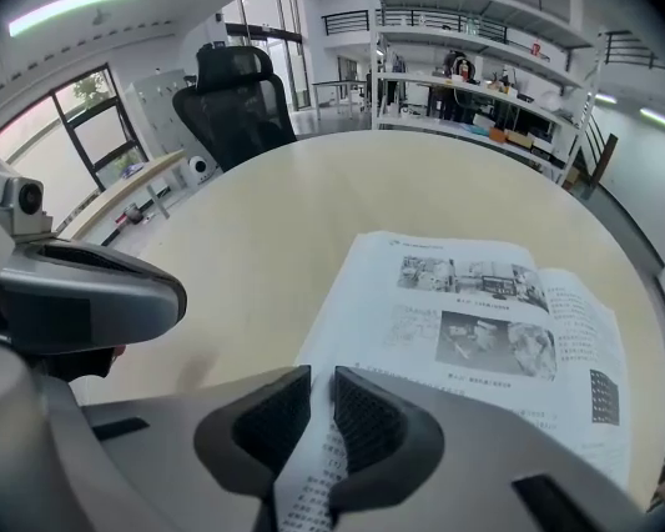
What is the Euclidean distance between the book located at (479, 316) and the surface at (377, 365)? No need to be exact. Tell me briefly. Roughly 85 mm.
Which object has the greater depth, the surface at (276, 177) or the surface at (270, 332)? Answer in a sentence. The surface at (276, 177) is deeper.
If I'm looking through this camera, how far away is the book located at (479, 316)? No need to be exact. Tell me briefly. Roughly 117 mm.
The surface at (157, 189) and the surface at (363, 210): which is further from the camera? Tell me briefly. The surface at (157, 189), by depth.
Need depth of the surface at (377, 365) from the camera. No need to be exact. Tell me briefly. Maybe 108 mm.
